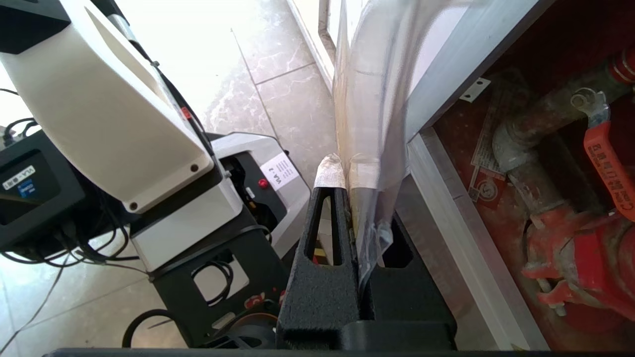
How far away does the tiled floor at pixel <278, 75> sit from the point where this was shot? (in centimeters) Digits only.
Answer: 145.9
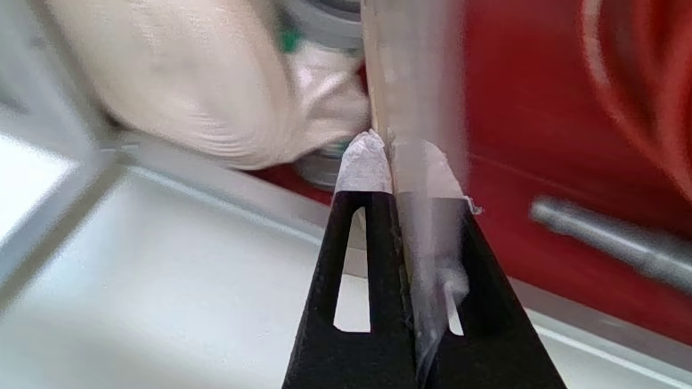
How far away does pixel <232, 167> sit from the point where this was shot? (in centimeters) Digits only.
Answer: 54.3
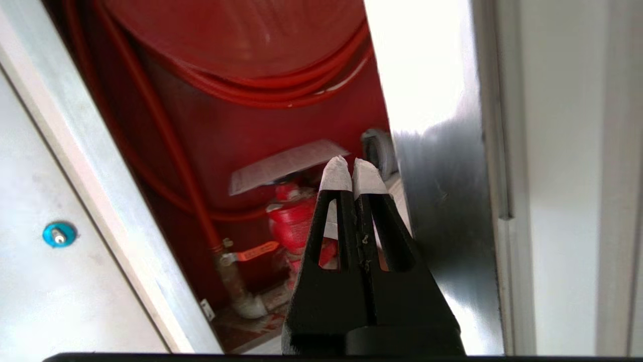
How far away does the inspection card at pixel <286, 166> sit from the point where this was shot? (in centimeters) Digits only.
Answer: 55.4
